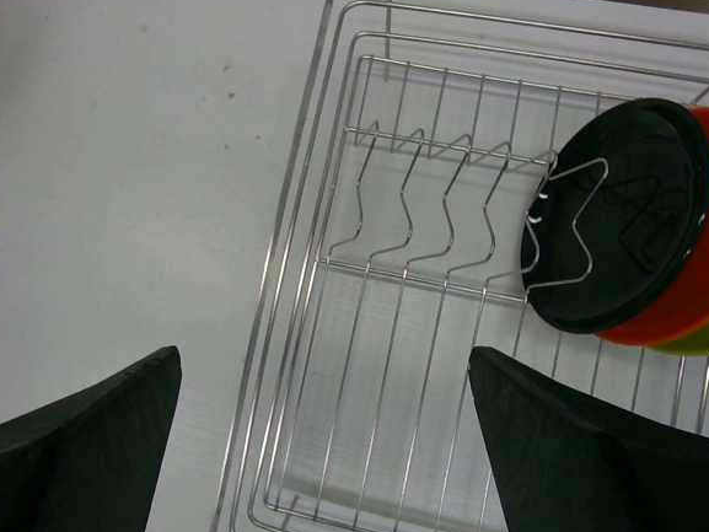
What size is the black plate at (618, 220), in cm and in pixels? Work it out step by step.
Real span ≈ 14.6 cm
Edges: (554, 327), (680, 106)
Span in the image = √((680 - 554)² + (327 - 106)²) = 254 px
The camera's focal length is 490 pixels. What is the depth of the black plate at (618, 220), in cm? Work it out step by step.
Depth = focal length × real span / span in the image = 490 × 14.6 / 254 = 28.2 cm
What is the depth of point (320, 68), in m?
0.415
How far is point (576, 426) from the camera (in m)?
0.086
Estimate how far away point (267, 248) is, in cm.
40.4
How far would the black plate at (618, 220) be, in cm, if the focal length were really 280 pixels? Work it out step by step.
Depth = focal length × real span / span in the image = 280 × 14.6 / 254 = 16.1 cm
